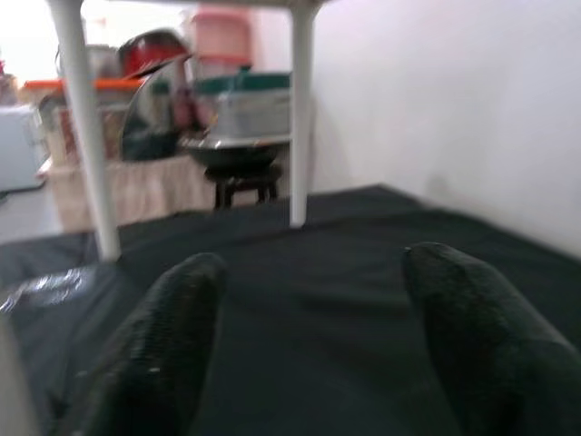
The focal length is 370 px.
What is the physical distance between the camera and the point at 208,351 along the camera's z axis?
0.254 ft

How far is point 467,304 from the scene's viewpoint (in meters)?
0.073

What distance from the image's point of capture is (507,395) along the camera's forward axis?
2.45 inches

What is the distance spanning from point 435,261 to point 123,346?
0.068m

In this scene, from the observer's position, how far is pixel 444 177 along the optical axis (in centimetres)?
82.0

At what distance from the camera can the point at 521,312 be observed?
0.218 ft

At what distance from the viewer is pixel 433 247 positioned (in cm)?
9.1

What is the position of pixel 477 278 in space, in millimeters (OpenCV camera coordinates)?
(37, 13, 75)

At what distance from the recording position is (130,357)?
2.38 inches

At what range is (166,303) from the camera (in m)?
0.073

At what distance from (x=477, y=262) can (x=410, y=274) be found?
1.7cm

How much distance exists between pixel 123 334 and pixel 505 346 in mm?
67

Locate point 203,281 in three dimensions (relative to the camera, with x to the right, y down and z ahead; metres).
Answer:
(-0.021, 0.016, 0.085)

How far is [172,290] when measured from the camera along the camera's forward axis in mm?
77

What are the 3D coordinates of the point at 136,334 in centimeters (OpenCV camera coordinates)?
(-2.8, 2.1, 6.4)

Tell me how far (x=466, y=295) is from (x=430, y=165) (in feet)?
2.710
